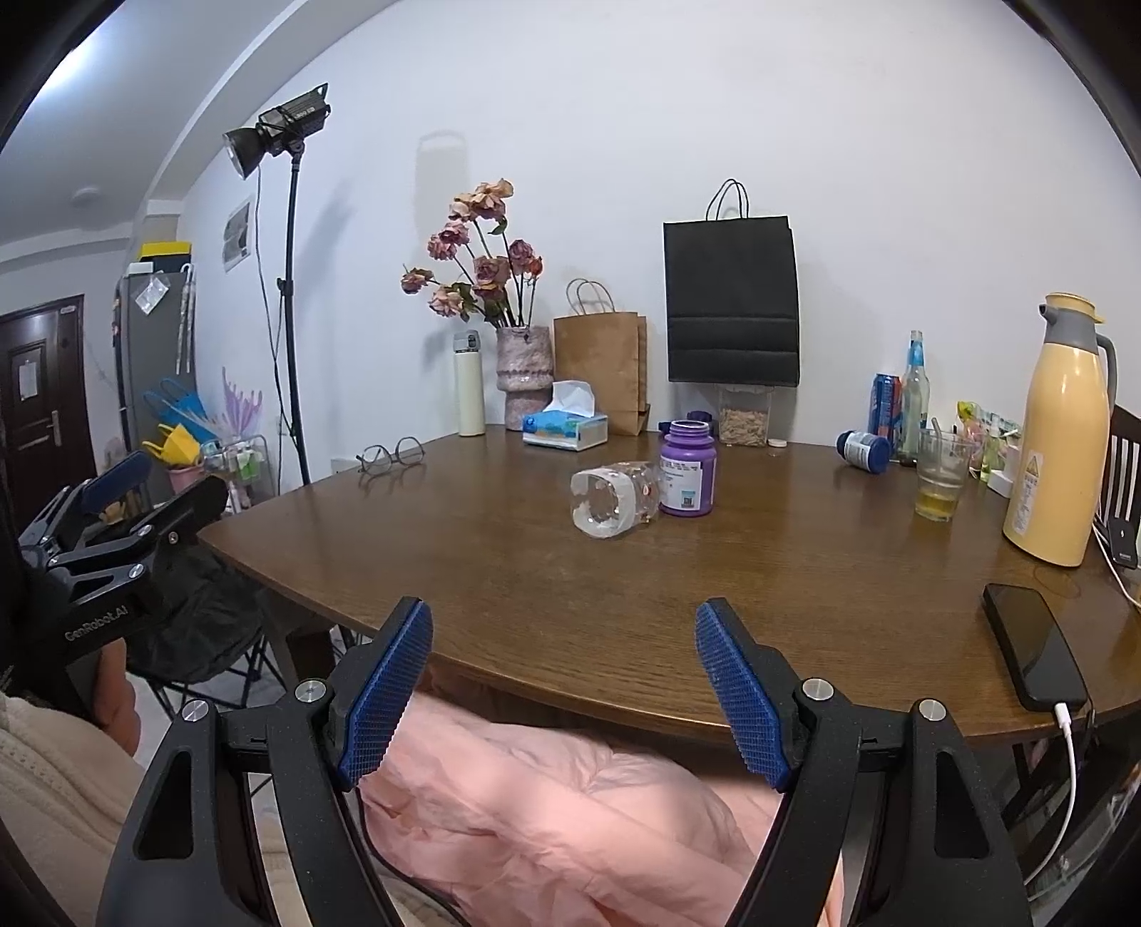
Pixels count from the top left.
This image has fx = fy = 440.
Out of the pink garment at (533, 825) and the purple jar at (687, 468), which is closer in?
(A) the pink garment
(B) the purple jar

A

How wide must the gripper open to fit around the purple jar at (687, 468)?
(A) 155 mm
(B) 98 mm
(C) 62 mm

C

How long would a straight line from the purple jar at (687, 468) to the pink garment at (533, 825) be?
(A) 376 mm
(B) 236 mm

A

